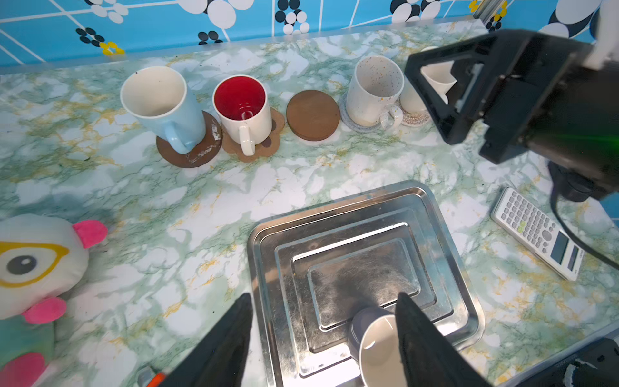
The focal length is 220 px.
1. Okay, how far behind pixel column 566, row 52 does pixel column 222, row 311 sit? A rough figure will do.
23 centimetres
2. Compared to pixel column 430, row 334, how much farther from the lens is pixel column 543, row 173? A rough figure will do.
40 centimetres
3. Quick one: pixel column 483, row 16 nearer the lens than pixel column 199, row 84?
no
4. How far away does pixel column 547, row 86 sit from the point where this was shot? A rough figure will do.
11 centimetres
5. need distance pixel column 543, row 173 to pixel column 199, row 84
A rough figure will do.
76 centimetres
